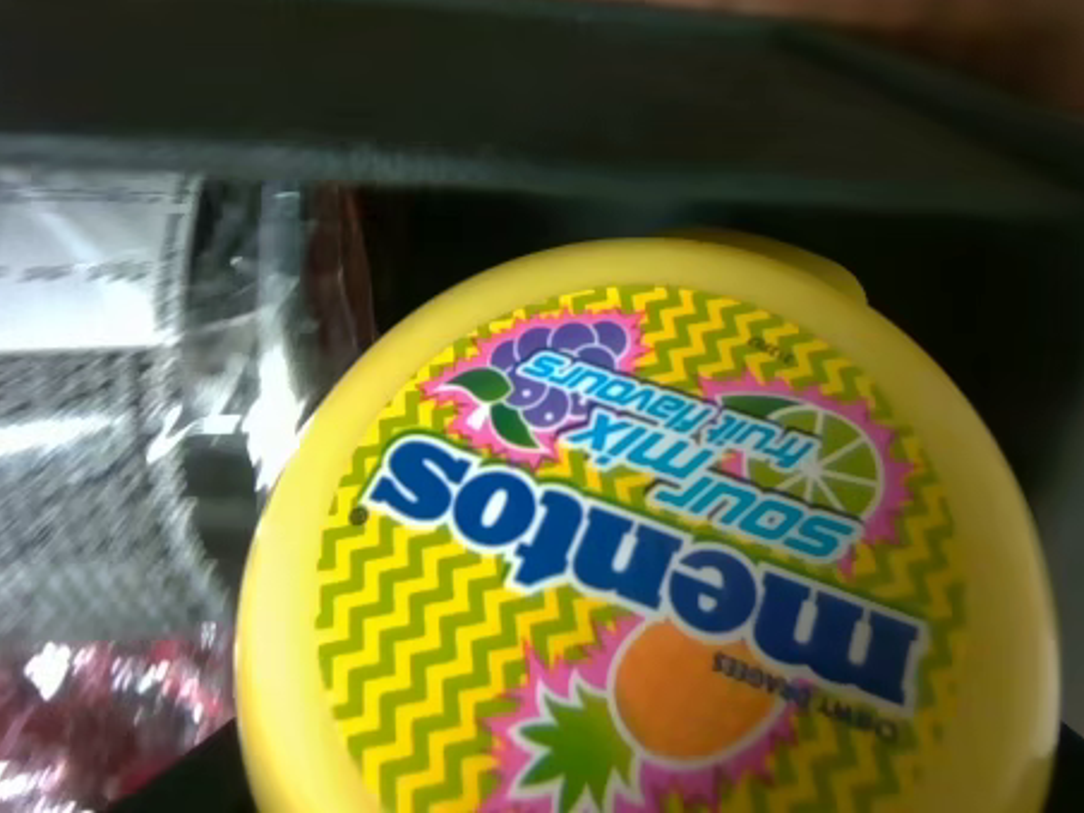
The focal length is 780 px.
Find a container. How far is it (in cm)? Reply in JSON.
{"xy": [648, 569], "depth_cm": 6.2}
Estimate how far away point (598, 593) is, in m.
0.061
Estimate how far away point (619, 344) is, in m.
0.074
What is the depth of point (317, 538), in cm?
6.4
